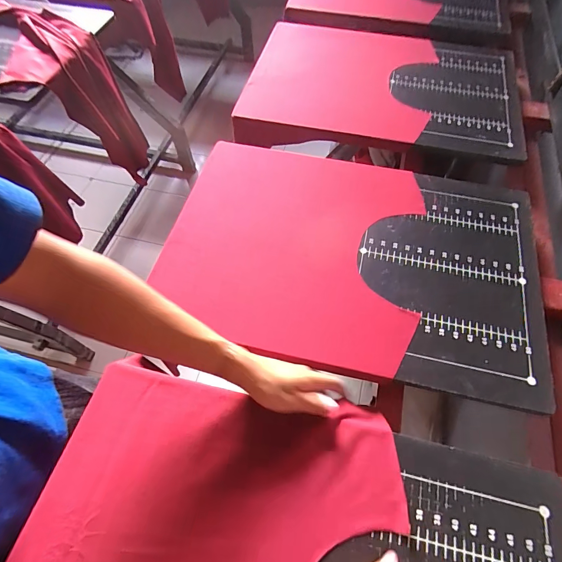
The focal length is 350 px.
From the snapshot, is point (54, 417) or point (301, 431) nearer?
point (301, 431)

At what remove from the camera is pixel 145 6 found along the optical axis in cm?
117.5

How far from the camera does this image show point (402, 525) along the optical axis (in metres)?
0.378

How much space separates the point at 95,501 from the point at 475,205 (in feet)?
2.336

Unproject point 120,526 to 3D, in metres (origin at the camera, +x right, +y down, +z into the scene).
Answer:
(-0.180, 0.277, 0.391)

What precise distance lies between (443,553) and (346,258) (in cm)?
39.7

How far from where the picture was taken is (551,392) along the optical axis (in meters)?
0.439

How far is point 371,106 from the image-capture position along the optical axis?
0.845 meters

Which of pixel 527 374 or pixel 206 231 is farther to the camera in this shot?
pixel 206 231

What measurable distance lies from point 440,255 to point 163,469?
504 millimetres

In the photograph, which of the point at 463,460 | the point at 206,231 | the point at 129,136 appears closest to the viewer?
the point at 463,460

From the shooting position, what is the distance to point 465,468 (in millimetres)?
405

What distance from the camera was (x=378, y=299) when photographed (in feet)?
1.709

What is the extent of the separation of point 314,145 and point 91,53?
706mm

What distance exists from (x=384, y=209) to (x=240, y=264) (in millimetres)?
272

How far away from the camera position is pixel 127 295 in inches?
14.64

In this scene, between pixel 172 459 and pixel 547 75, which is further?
pixel 547 75

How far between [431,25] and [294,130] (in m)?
0.573

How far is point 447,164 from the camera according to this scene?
73.2 centimetres

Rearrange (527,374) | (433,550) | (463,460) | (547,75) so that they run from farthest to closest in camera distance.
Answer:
(547,75)
(527,374)
(463,460)
(433,550)

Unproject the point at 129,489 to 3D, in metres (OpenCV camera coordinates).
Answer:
(-0.178, 0.246, 0.410)

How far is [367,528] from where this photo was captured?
377 millimetres

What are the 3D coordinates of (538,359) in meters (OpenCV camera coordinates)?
(0.359, 0.110, 0.464)
